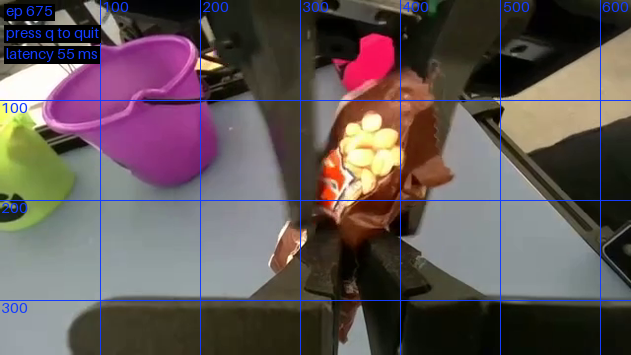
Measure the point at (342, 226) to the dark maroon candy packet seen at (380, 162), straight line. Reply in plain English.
I get 21 millimetres.
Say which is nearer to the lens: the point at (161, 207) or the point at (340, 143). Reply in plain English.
The nearer one is the point at (340, 143).
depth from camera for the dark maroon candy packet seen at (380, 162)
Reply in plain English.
The dark maroon candy packet seen at (380, 162) sits about 91 millimetres away.
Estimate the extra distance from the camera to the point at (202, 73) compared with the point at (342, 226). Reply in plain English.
Around 418 millimetres, I think.
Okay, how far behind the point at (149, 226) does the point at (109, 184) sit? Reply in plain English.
by 62 millimetres
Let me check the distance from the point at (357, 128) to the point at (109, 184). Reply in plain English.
454 millimetres
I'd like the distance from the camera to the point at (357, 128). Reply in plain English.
Maybe 93 millimetres.
